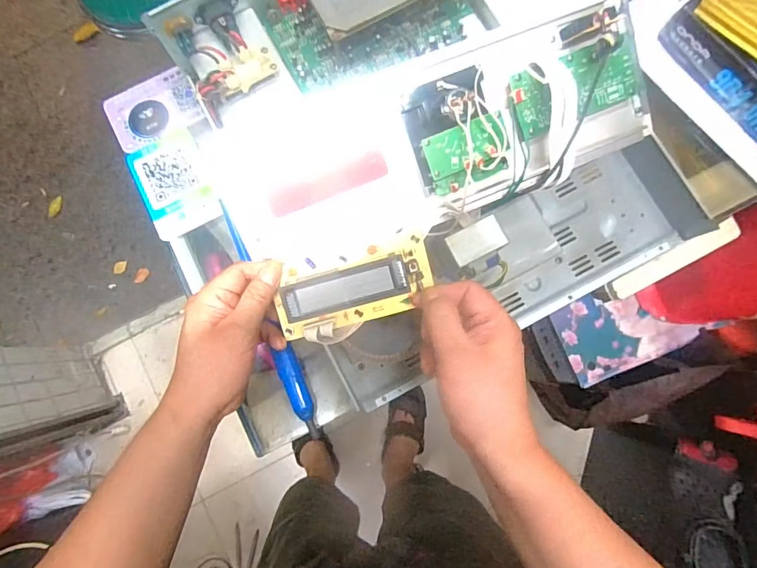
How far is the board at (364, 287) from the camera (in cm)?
38.2
